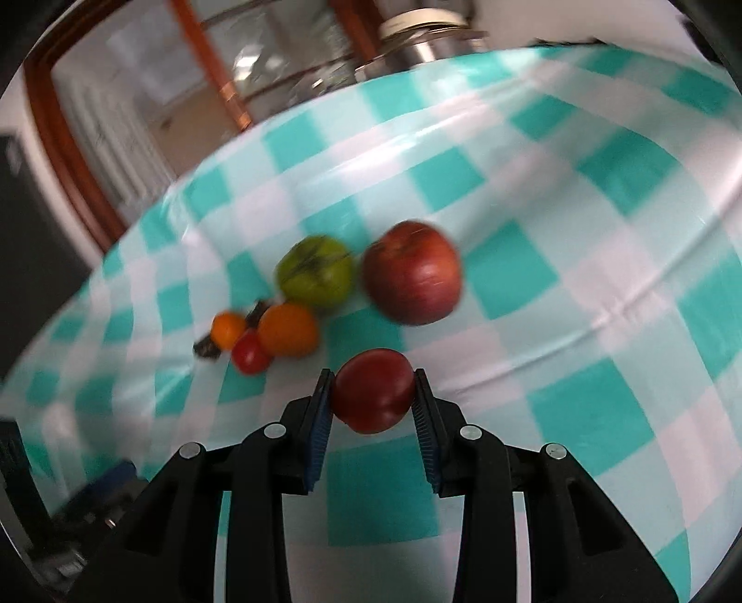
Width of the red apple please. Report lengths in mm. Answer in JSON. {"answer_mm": 63}
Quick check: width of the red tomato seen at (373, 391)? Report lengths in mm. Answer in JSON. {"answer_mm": 32}
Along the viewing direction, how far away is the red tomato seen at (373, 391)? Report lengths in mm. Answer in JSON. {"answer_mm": 104}
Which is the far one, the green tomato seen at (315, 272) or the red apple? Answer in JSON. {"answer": "green tomato"}
